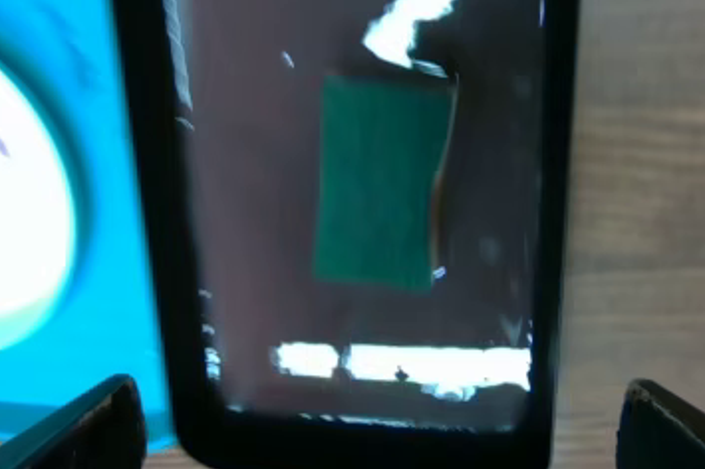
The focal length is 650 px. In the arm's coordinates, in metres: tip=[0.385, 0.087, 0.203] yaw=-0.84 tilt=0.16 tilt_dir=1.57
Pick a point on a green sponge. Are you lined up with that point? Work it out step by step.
Green sponge: at (386, 118)
Where the gripper would land: (433, 122)
Error right in the image ≈ -0.020 m
Error up in the image ≈ 0.002 m
Image right, in the arm's axes = (cos(yaw), sin(yaw)) = (cos(-0.84), sin(-0.84)) = (0.667, -0.745)
Image up, in the arm's axes = (-sin(yaw), cos(yaw)) = (0.745, 0.667)
Move = error right × image right + error up × image up = -0.020 × (0.667, -0.745) + 0.002 × (0.745, 0.667) = (-0.012, 0.016) m
Goal = tip + move = (0.385, 0.087) + (-0.012, 0.016) = (0.373, 0.103) m
Length of the move = √((-0.012)² + 0.016²) = 0.02000 m
Lined up (within 0.02 m)? 0.02000 ≥ 0.02, so no
